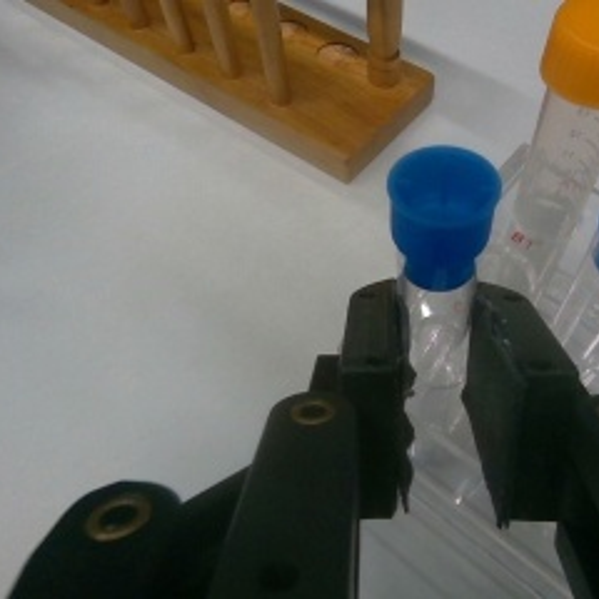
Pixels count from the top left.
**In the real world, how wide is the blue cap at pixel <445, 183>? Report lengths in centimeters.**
Something like 1.2 centimeters.

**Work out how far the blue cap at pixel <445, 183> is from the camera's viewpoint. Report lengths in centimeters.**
It's about 6.8 centimeters away.

